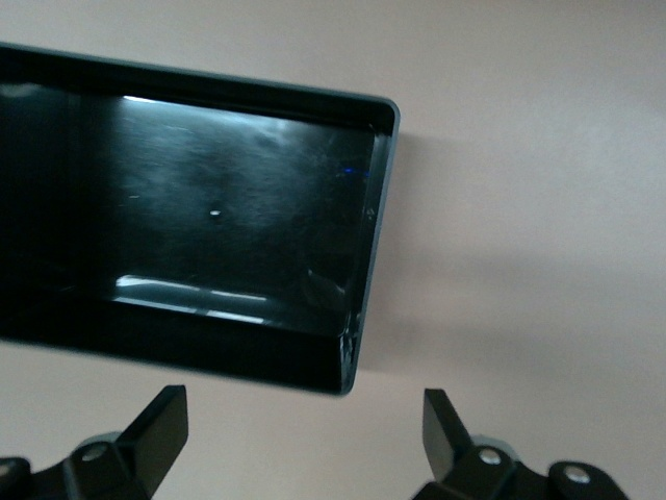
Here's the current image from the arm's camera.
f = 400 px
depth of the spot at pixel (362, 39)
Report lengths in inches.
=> Its depth is about 15.2 in.
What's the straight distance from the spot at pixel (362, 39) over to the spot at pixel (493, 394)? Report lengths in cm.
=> Estimated: 40.1 cm.
